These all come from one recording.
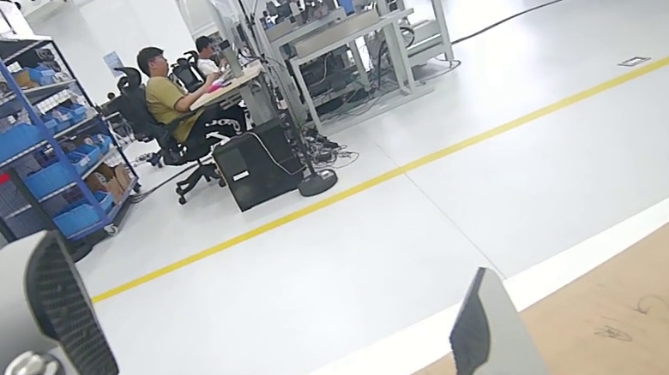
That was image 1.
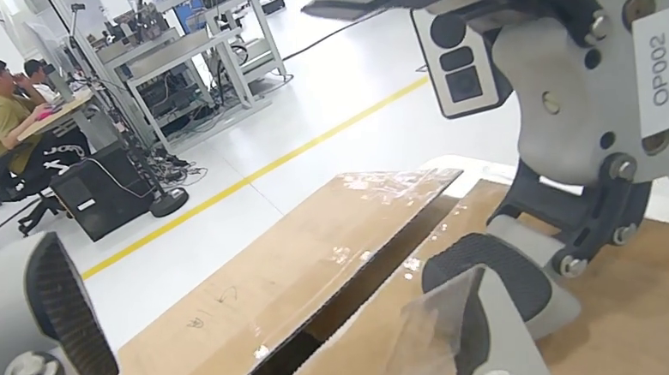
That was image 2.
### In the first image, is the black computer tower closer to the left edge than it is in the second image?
no

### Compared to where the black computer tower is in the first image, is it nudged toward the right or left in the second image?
left

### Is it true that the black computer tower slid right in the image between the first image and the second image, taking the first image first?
no

